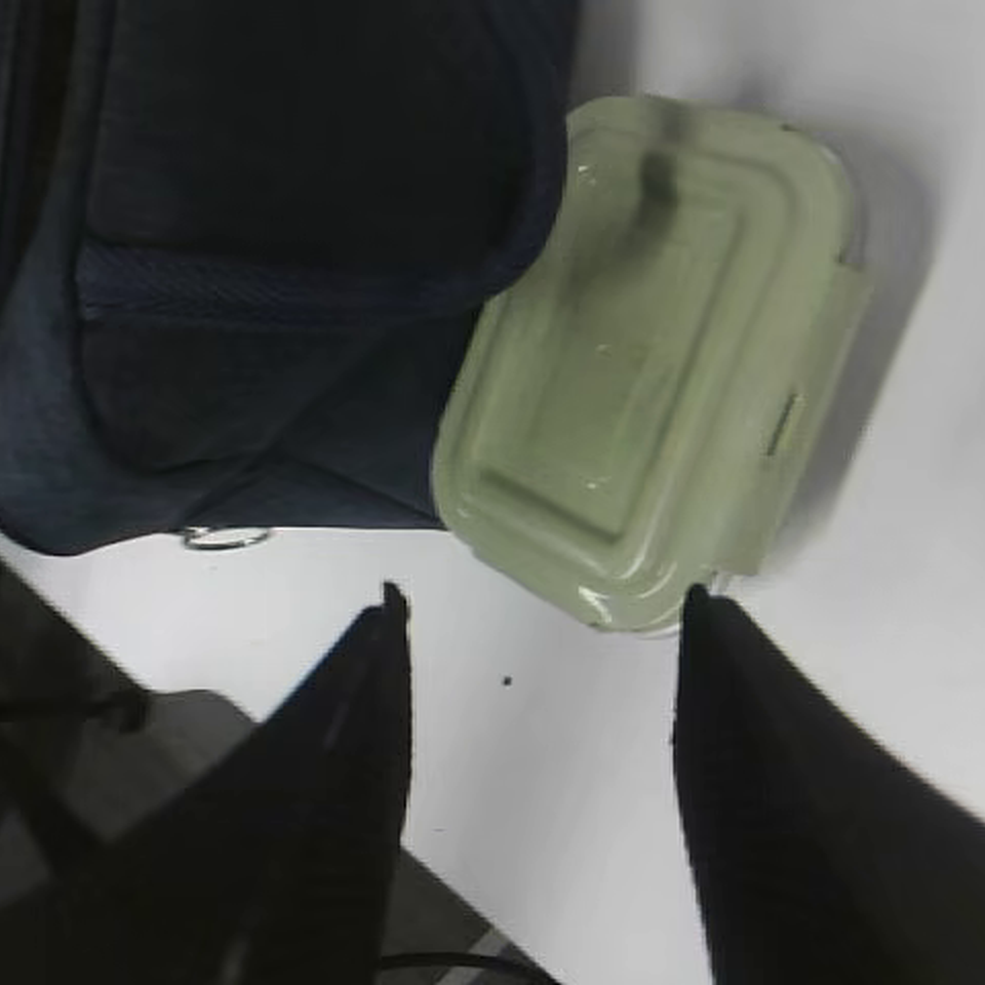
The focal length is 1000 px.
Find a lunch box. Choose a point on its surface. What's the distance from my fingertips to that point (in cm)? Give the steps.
Where the fingertips would meet: at (541, 665), depth ≈ 12.1 cm
Lunch box: at (649, 349), depth ≈ 27.5 cm
Forward = object depth − fingertip depth = 27.5 − 12.1 = 15.4 cm
Right of the fingertips ≈ 2.8 cm
Down from the fingertips ≈ -5.4 cm
Straight-line distance = √(forward² + right² + down²) = √(15.4² + 2.8² + (-5.4)²) = 16.6 cm
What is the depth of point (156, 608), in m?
0.493
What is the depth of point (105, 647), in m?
0.514
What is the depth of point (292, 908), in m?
0.067
